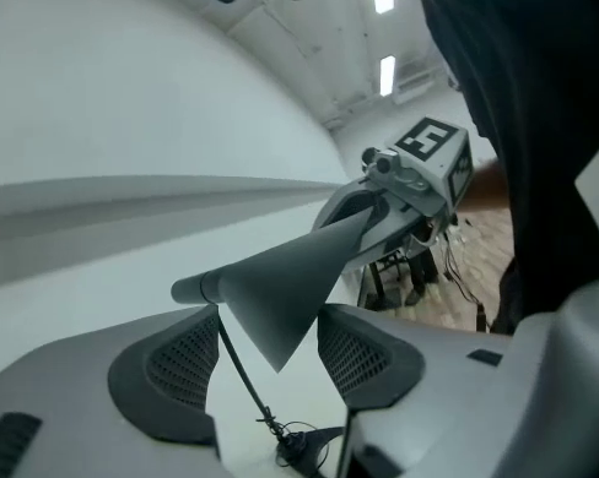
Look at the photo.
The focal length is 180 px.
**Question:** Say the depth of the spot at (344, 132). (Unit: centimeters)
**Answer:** 437.9 cm

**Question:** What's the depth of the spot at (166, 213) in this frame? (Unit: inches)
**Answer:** 20.5 in

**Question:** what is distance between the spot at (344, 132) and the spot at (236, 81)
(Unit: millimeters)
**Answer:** 4225 mm

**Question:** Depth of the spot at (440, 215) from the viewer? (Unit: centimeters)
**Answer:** 15.4 cm

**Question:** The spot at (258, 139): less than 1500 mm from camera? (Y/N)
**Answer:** Y

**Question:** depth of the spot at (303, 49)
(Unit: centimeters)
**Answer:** 156.3 cm

